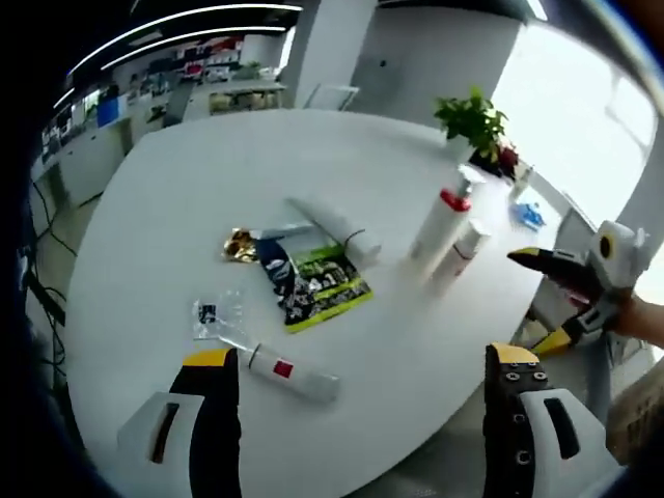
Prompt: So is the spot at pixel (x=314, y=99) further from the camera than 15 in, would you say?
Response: yes

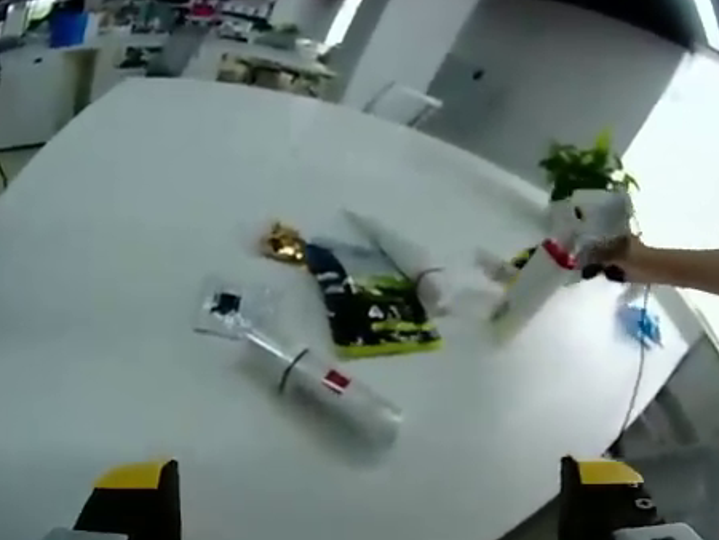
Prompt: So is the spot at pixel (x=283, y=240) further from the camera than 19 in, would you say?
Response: no

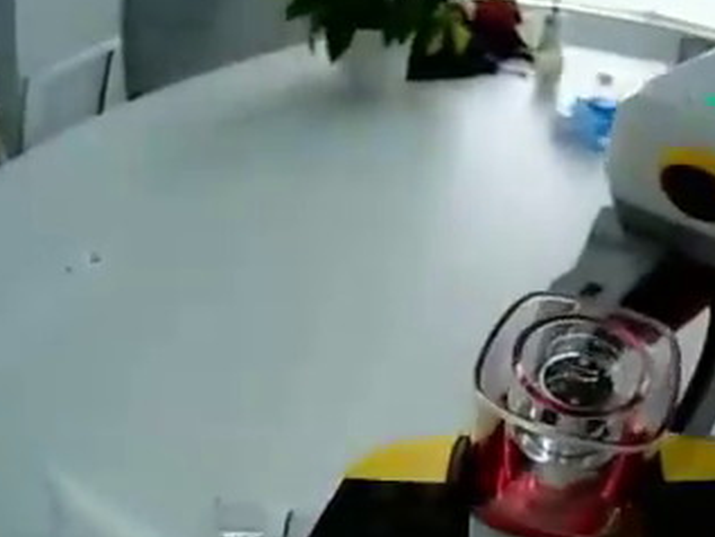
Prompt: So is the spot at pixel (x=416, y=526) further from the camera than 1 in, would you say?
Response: yes

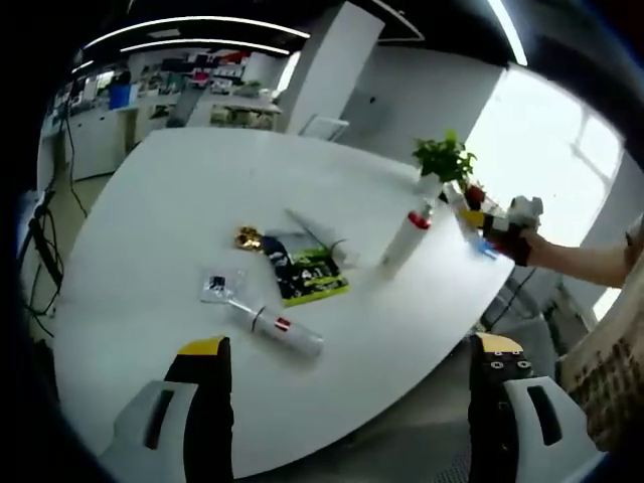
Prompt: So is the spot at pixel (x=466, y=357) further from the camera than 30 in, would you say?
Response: no

